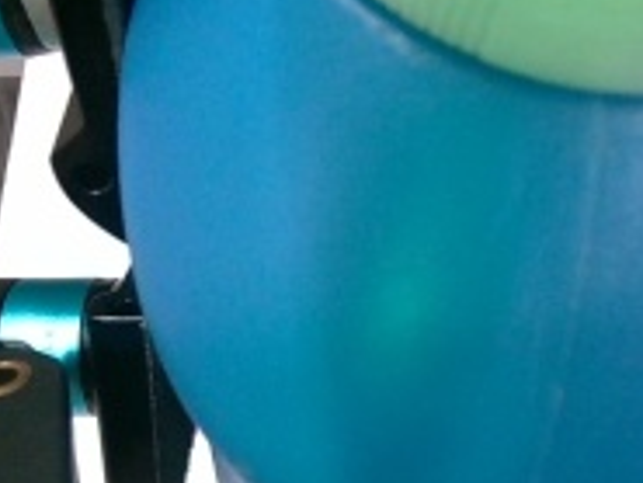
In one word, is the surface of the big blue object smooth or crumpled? Smooth
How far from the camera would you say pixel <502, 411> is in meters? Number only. 0.053
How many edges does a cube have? Twelve edges
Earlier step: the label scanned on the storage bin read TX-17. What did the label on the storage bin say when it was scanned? TX-17
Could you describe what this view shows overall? A smooth, rounded blue object fills most of the view, with part of a pale green ridged surface at the top right. Along the left side are black mechanical parts and shiny teal pieces against a bright white background.
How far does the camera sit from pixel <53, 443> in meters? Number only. 0.066
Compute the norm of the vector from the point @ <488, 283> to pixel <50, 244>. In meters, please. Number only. 0.304
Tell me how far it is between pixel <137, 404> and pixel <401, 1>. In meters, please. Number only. 0.063
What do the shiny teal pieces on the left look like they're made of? They look like they're made of coloured metal.
